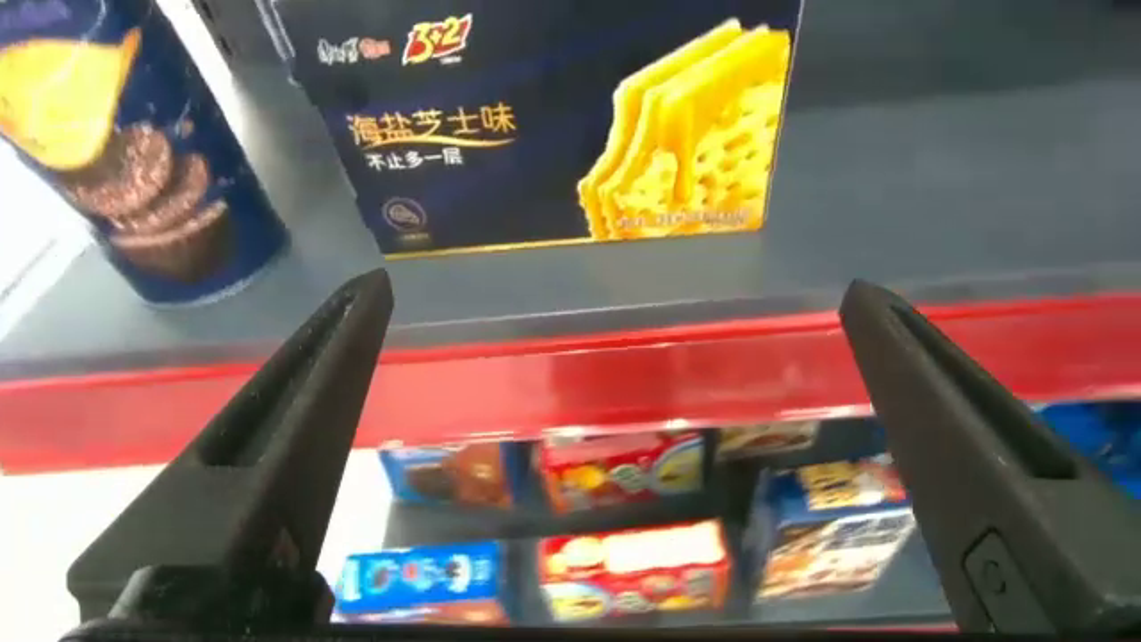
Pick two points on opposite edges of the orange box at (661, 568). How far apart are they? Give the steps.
Actual span ≈ 15.0 cm
Opposite edges: (540, 582), (729, 561)
Span in pixels = √((729 - 540)² + (582 - 561)²) = 190 px
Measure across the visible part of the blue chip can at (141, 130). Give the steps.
Actual span ≈ 5.8 cm
Opposite edges: (52, 182), (209, 92)
Span in pixels = √((209 - 52)² + (182 - 92)²) = 181 px
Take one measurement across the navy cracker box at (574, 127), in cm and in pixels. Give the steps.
Actual span ≈ 15.3 cm
Opposite edges: (328, 127), (778, 127)
Span in pixels = 778 - 328 = 450 px
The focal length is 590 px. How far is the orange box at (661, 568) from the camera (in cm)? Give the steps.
Depth = focal length · actual span / span in pixels = 590 · 15.0 / 190 = 46.6 cm
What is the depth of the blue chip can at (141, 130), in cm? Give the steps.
Depth = focal length · actual span / span in pixels = 590 · 5.8 / 181 = 18.9 cm
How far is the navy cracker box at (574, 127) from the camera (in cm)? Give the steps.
Depth = focal length · actual span / span in pixels = 590 · 15.3 / 450 = 20.1 cm
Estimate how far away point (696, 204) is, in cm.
22.2
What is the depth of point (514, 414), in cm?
22.1
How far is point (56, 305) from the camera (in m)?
0.237
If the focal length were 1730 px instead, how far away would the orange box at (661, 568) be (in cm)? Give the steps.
Depth = focal length · actual span / span in pixels = 1730 · 15.0 / 190 = 136.6 cm
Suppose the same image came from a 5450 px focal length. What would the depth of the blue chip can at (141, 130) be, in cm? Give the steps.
Depth = focal length · actual span / span in pixels = 5450 · 5.8 / 181 = 174.6 cm
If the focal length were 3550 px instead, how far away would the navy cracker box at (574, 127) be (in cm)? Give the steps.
Depth = focal length · actual span / span in pixels = 3550 · 15.3 / 450 = 120.7 cm
